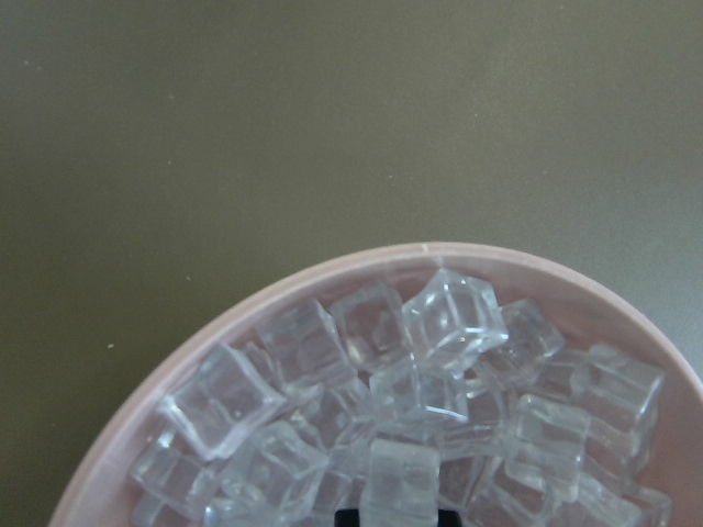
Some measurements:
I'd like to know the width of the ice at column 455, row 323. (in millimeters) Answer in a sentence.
A grasp on the ice at column 455, row 323 requires a jaw opening of about 30 mm.
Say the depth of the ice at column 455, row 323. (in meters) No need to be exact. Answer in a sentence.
The ice at column 455, row 323 sits 0.15 m from the camera.
